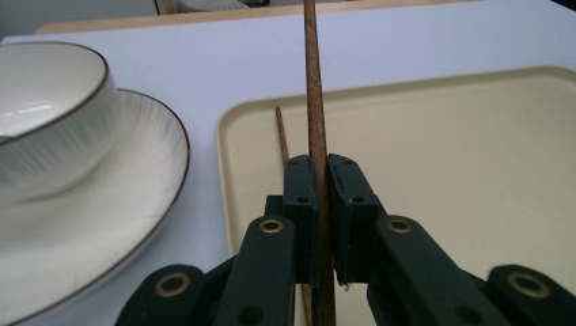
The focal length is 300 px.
(1) Which is farther away in this picture, the surface at <522, 60> or the surface at <533, 184>?
Solution: It's the surface at <522, 60>.
(2) whats closer to the camera the surface at <52, 276> or the surface at <468, 131>
Solution: Should be the surface at <52, 276>.
(3) between the surface at <492, 147> and the surface at <117, 95> which is further from camera
Solution: The surface at <492, 147> is the more distant one.
(4) The surface at <113, 292> is how far from the camera? Answer in millimetres.
Solution: That's 158 millimeters.
